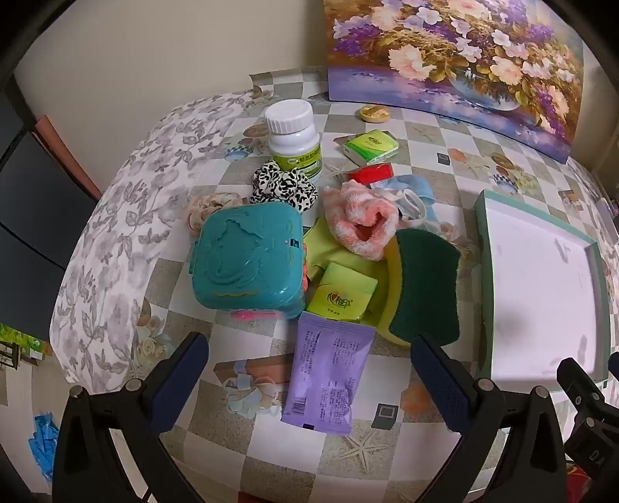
Going straight from the purple sachet @ 327,379 to the white pill bottle @ 294,136 covers 22.9 cm.
The distance separating the pink fuzzy sock @ 359,222 and the leopard scrunchie @ 284,186 is roughly 9.4 cm.
From the viewpoint of this photo, the point at 113,196 is 36.0 cm away.
Comparing how far the teal plastic case @ 245,259 and the leopard scrunchie @ 284,186 are from the camera, the nearer is the teal plastic case.
Out of the green-and-yellow sponge @ 426,282 and the blue cloth @ 412,191, closest to the camera is the green-and-yellow sponge.
Of the pair the pink fuzzy sock @ 359,222 and the white pill bottle @ 294,136, the one farther out is the white pill bottle.
The point at 400,355 has a depth from the camera of 19.4 cm.
